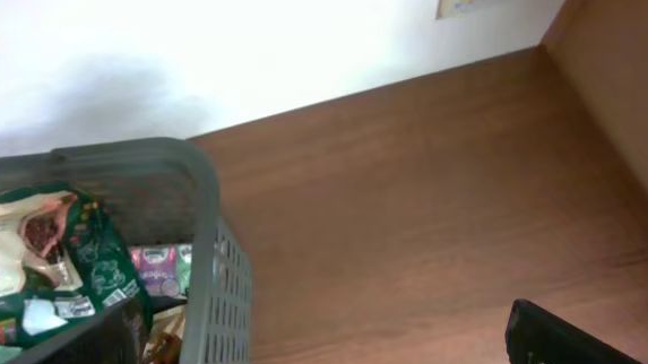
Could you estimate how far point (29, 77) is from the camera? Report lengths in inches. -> 19.8 in
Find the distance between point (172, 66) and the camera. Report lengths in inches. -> 21.4 in
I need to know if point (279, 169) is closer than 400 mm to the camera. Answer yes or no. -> no
